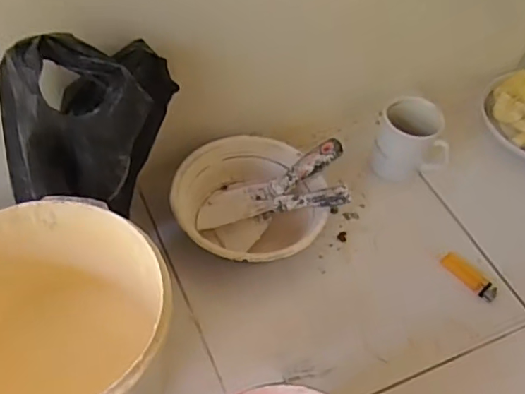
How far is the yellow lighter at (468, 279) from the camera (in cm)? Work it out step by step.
Edges: (444, 254), (495, 298)
Real span ≈ 8.8 cm
Span in pixels = sqrt((495 - 444)^2 + (298 - 254)^2) = 67 px
Focal length ≈ 530 px
Depth = focal length * real span / span in pixels = 530 * 8.8 / 67 = 69.6 cm
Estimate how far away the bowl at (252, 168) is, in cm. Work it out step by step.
Edges: (171, 210), (329, 210)
Real span ≈ 20.9 cm
Span in pixels = 329 - 171 = 158 px
Depth = focal length * real span / span in pixels = 530 * 20.9 / 158 = 70.1 cm
